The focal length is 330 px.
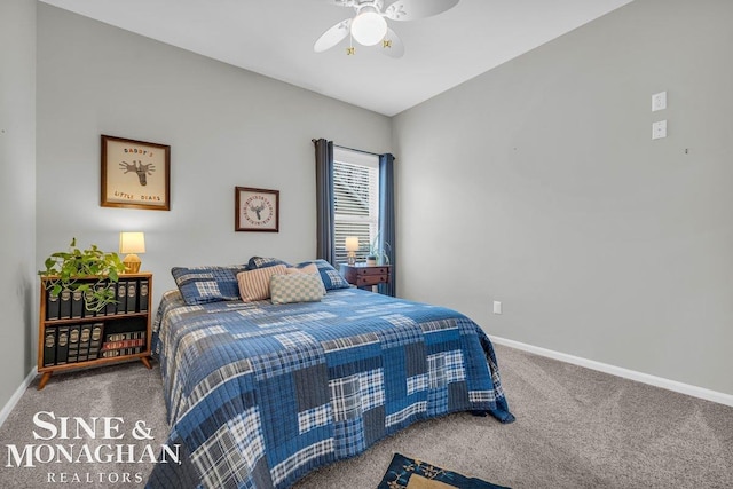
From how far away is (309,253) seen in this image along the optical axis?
3932 mm

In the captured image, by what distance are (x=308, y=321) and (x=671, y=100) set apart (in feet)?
9.55

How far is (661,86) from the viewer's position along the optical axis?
236cm

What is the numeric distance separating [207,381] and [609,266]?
9.54ft

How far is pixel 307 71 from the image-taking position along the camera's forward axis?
3484mm

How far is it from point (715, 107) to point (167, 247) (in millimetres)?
4326

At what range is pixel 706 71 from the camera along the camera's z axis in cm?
218

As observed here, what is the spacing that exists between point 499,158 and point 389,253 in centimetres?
187

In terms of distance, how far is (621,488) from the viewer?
137 cm

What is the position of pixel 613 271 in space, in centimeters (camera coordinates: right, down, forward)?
(195, 22, 260)

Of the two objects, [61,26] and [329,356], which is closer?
[329,356]

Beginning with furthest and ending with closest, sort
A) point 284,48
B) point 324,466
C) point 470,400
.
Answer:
point 284,48, point 470,400, point 324,466

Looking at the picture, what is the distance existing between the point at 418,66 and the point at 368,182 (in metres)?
1.64

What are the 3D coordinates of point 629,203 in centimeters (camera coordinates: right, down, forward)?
(201, -32, 251)

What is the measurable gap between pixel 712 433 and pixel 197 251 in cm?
392

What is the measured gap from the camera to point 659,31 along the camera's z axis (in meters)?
2.37

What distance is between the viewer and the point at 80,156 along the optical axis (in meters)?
2.68

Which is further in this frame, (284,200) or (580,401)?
(284,200)

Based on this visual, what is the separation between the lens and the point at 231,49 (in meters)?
3.13

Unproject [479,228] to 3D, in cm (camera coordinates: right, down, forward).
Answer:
(124, -18, 361)

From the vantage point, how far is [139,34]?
9.64ft

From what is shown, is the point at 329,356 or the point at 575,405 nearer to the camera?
the point at 329,356

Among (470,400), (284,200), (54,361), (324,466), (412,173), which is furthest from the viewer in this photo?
(412,173)
